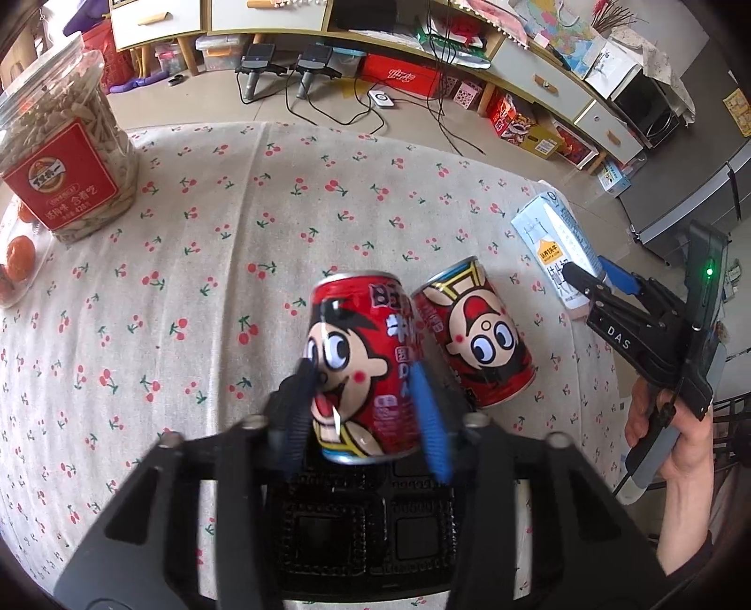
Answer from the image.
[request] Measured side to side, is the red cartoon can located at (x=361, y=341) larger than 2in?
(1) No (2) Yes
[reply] (1)
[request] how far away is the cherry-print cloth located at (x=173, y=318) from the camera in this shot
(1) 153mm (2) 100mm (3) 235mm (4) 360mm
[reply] (1)
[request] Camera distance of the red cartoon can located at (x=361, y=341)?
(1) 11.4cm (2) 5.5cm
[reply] (1)
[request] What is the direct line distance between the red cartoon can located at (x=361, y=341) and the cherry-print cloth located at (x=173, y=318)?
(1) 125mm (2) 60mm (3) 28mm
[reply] (1)
